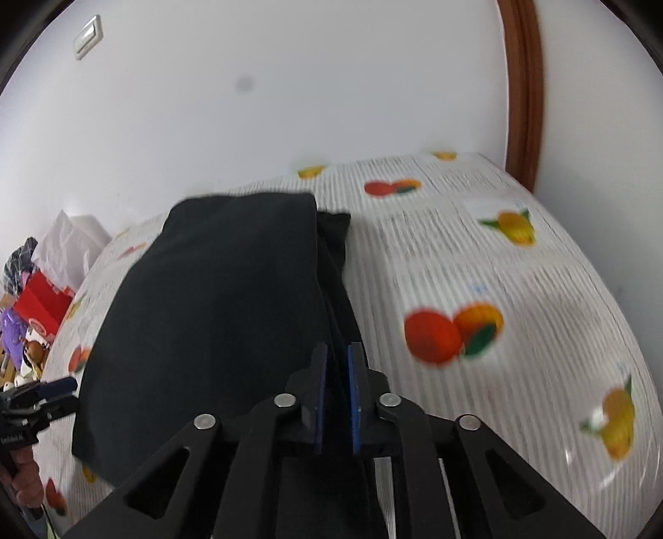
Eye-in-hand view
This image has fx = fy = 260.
the camera and point <390, 160> less than 30 centimetres apart? -> no
Work out whether point <223, 340> or point <447, 183> is the more distant one. -> point <447, 183>
Any idea how far point <223, 340> is from point <342, 121>, in centimeters? -> 40.5 centimetres
Could you tell me how far apart point <479, 237> and point <505, 259> really are, in centimeters? -> 4.1 centimetres
If I'm looking through this camera, how far away is point <337, 138>, in centimeters? -> 42.7 centimetres
Say which is nearer to the lens: point <479, 237> or point <342, 121>. -> point <479, 237>
How far is point <505, 259> from where the picture was taken, in centimeters? -> 22.0 centimetres
